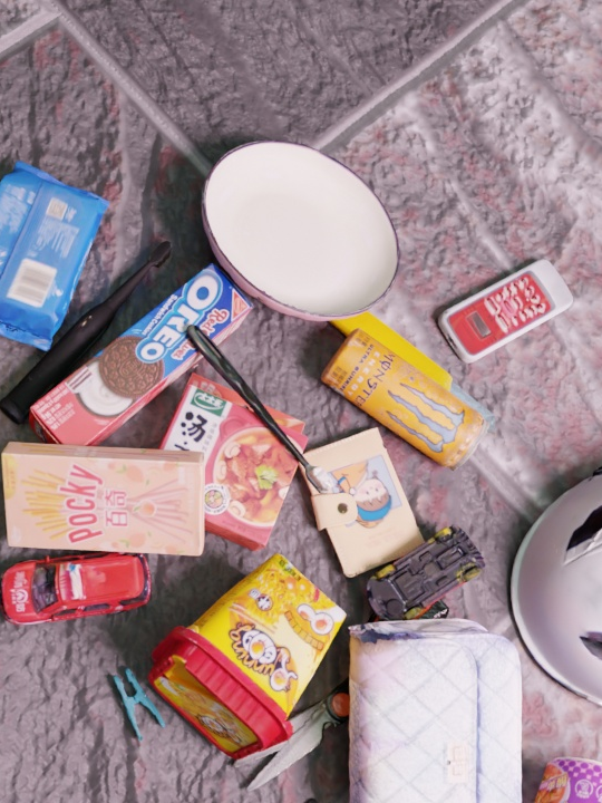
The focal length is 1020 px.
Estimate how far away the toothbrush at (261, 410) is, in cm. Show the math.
Edges: (186, 327), (331, 492)
Physical size across the line of sight ≈ 18.2 cm
Apparent size = √((331 - 186)² + (492 - 327)²) = 220 px
Distance = focal length · physical size / apparent size = 1020 · 18.2 / 220 = 84.4 cm
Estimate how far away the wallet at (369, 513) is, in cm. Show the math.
Edges: (332, 441), (383, 565)
Physical size across the line of sight ≈ 11.6 cm
Apparent size = √((383 - 332)² + (565 - 441)²) = 134 px
Distance = focal length · physical size / apparent size = 1020 · 11.6 / 134 = 88.3 cm
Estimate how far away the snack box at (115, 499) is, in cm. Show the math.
Edges: (3, 494), (203, 504)
Physical size across the line of sight ≈ 15.8 cm
Apparent size = √((203 - 3)² + (504 - 494)²) = 200 px
Distance = focal length · physical size / apparent size = 1020 · 15.8 / 200 = 80.6 cm
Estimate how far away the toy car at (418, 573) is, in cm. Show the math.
Edges: (371, 619), (478, 550)
Physical size across the line of sight ≈ 10.7 cm
Apparent size = √((478 - 371)² + (619 - 550)²) = 127 px
Distance = focal length · physical size / apparent size = 1020 · 10.7 / 127 = 85.9 cm
